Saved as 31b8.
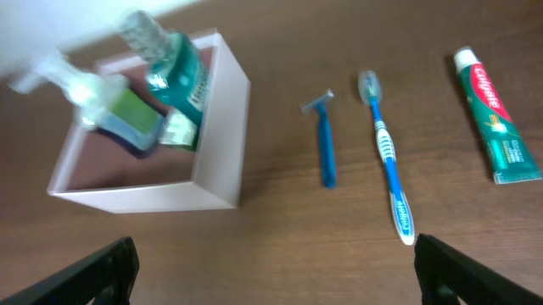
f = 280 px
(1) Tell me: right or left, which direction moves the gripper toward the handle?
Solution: right
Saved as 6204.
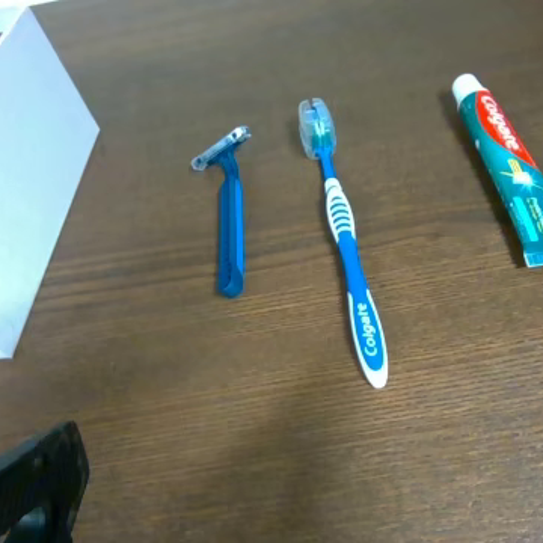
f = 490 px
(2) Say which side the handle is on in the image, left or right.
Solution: right
